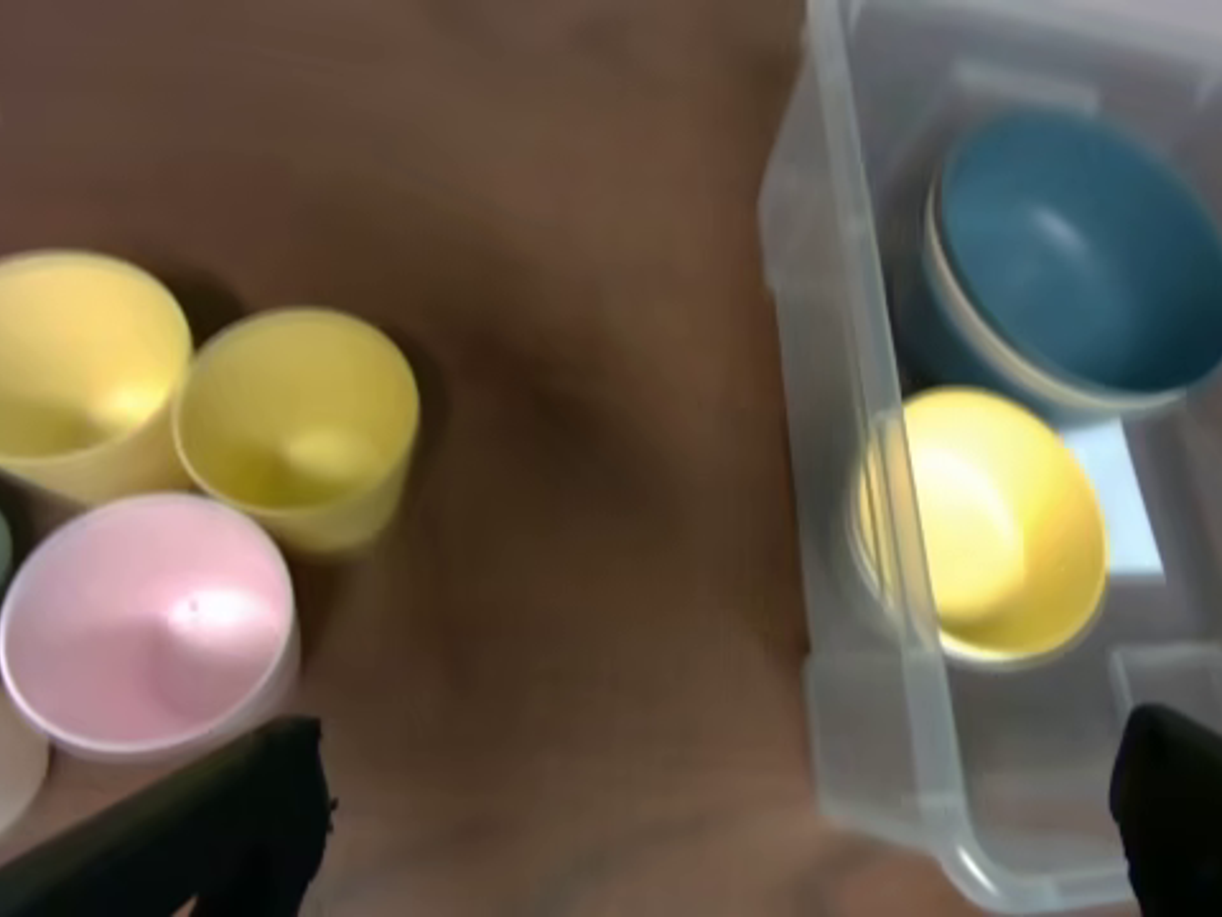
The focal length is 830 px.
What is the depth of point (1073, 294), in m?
0.473
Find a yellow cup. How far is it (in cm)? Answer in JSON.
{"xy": [49, 345], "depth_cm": 29.4}
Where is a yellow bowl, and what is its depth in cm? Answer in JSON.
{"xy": [1011, 520], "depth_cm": 40.0}
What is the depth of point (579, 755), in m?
0.343
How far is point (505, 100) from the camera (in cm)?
46.1
